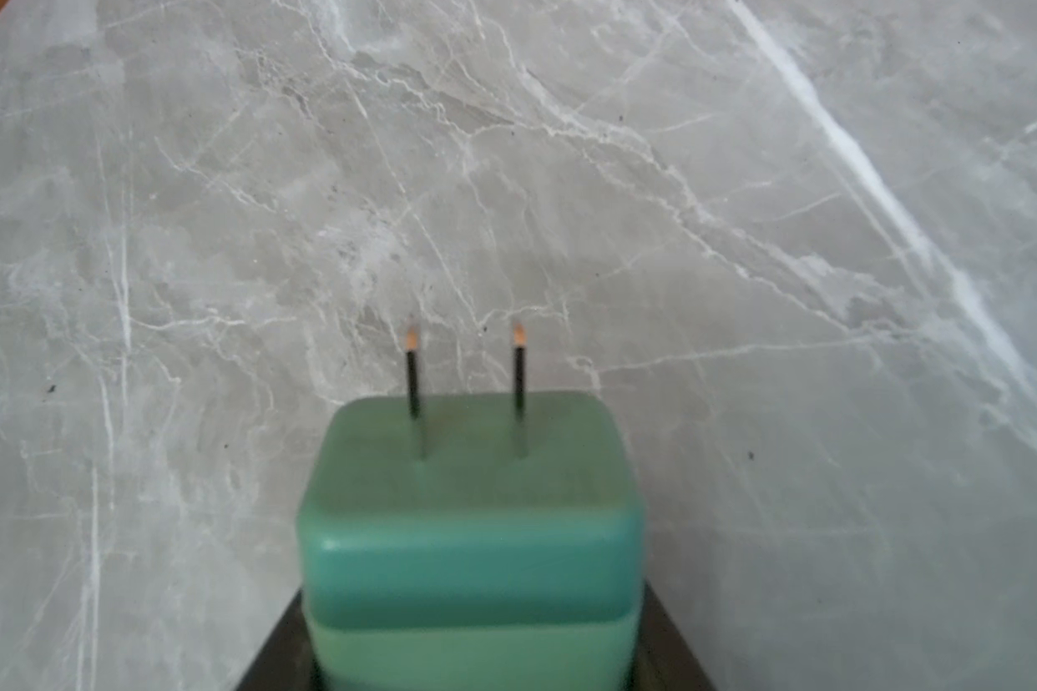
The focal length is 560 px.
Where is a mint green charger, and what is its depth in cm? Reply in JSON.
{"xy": [469, 514], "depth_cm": 6.5}
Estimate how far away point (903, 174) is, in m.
0.125
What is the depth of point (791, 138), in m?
0.135
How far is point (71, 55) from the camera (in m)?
0.238
